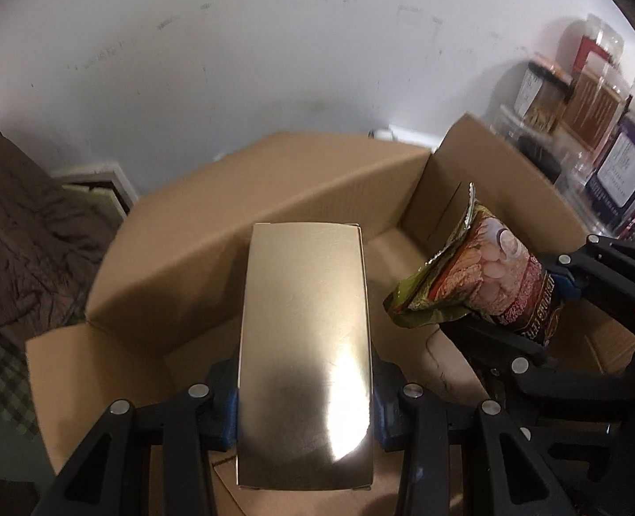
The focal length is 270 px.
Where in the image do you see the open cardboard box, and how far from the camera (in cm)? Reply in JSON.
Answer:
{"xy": [198, 252], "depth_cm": 11.9}

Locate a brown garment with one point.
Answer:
(8, 234)

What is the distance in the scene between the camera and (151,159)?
446 mm

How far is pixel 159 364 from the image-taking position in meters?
0.155

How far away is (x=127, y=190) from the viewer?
0.517 metres

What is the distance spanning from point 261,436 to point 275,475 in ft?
0.049

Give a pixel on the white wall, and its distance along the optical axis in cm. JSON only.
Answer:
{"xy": [260, 57], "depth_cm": 27.5}

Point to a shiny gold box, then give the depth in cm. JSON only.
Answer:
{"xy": [304, 349], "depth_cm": 8.6}

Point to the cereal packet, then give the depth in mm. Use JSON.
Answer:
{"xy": [494, 279], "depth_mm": 86}

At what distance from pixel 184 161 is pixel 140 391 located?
0.449 meters

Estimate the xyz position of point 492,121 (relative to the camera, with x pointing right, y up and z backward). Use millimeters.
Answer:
(241, 186, -279)

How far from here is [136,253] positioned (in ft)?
0.419

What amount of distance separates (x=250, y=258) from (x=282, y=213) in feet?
0.136

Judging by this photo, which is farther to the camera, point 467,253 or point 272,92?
point 272,92

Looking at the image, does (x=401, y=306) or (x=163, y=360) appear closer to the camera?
(x=401, y=306)

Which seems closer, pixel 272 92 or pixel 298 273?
pixel 298 273

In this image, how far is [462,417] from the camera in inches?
2.54

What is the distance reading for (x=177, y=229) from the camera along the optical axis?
0.457 feet

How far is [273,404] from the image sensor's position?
7.7 cm

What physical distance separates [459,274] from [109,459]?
126 millimetres

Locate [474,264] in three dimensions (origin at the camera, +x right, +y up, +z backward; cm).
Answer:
(6.0, -0.2, -9.2)

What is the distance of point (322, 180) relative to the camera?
0.144 meters
